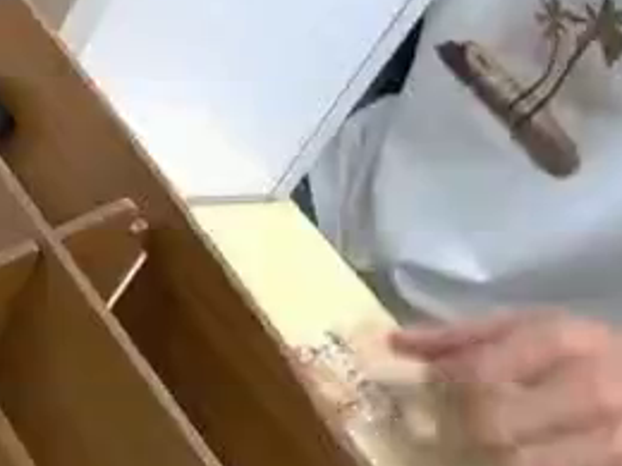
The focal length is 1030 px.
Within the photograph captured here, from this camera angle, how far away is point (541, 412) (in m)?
0.469

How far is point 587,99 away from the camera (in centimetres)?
70.5

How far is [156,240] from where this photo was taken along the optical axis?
26.9 cm

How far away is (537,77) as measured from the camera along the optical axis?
28.32 inches

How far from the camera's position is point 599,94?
2.299 ft

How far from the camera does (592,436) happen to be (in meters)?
0.469

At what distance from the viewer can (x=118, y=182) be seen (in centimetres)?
27.5

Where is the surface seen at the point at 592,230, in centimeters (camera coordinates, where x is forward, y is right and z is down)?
(72.2, 17.8, -0.3)

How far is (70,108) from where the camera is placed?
0.283m

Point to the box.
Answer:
[34, 371]
